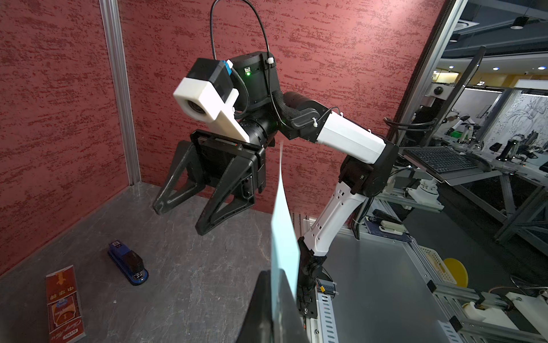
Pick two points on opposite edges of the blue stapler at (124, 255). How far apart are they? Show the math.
Actual size: about 14.9 cm
Edge pixels: (113, 241), (144, 281)
Apparent size = sqrt((144 - 113)^2 + (281 - 241)^2) = 51 px
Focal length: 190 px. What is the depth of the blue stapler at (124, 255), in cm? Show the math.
Depth = focal length * actual size / apparent size = 190 * 14.9 / 51 = 55.5 cm
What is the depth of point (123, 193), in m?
0.799
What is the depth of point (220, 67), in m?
0.174
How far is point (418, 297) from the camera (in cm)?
63.9
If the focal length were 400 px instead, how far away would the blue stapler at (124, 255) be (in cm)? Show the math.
Depth = focal length * actual size / apparent size = 400 * 14.9 / 51 = 116.9 cm
